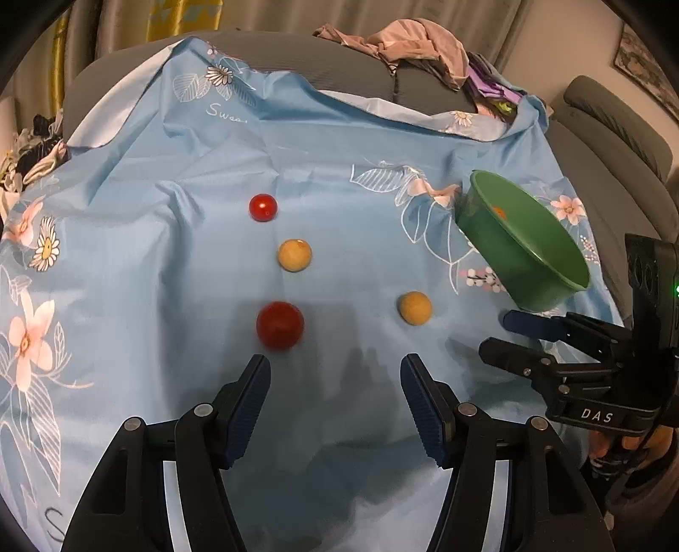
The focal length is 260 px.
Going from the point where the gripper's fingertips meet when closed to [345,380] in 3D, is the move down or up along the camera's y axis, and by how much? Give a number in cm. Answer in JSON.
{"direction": "down", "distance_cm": 2.4}

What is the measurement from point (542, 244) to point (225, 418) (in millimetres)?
443

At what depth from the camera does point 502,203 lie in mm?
323

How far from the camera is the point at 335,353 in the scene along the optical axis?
176 millimetres

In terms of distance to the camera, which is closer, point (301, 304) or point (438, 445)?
point (438, 445)

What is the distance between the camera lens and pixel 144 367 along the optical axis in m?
0.116

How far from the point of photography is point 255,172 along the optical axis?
0.756 ft

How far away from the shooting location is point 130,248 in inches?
6.14

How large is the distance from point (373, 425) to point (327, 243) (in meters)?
0.162

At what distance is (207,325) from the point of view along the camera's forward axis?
161 millimetres

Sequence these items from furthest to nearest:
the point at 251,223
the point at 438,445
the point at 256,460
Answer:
the point at 251,223 > the point at 256,460 > the point at 438,445

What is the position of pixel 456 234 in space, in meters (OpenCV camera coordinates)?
(0.121, -0.058, 0.245)

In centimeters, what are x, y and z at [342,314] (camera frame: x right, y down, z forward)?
(0.3, 1.7, 19.7)

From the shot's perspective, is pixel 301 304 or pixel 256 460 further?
pixel 301 304

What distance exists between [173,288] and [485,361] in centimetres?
21.6

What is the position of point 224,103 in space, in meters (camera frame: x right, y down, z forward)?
(-0.214, -0.350, 0.362)

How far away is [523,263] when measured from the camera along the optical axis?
0.203m

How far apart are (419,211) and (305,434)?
0.254m

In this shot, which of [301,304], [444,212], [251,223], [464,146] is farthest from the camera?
[464,146]

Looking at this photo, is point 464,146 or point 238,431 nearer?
point 238,431

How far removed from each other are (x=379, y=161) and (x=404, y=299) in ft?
0.896

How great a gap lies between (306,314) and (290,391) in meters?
0.059

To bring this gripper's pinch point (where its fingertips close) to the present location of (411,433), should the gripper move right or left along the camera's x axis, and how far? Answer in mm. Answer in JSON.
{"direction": "right", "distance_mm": 48}

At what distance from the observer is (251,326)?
0.172m

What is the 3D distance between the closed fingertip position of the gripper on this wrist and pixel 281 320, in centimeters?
4.6

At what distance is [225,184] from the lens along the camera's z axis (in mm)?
222

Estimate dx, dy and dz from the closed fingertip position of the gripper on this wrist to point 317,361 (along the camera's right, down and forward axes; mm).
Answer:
(-14, 12, 39)
